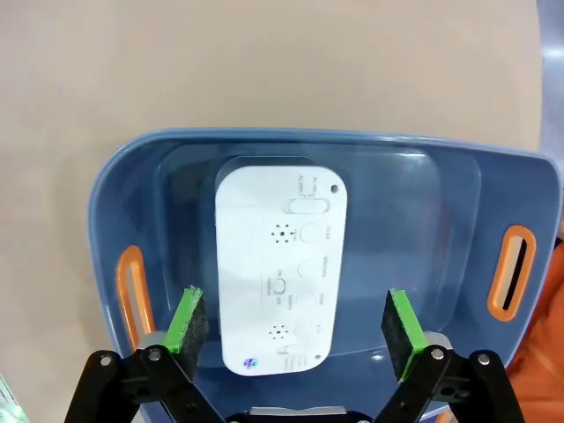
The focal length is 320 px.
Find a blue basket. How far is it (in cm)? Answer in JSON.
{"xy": [437, 206], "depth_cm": 24.0}
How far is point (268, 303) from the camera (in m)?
0.176
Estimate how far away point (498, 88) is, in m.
0.228
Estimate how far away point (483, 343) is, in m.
0.231
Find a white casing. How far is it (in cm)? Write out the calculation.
Position in the image: (278, 286)
Endpoints: (218, 270), (339, 270)
Size in pixels = 339 − 218 = 121 px
True size ≈ 6.7 cm
Depth = focal length × true size / size in pixels = 320 × 6.7 / 121 = 17.7 cm
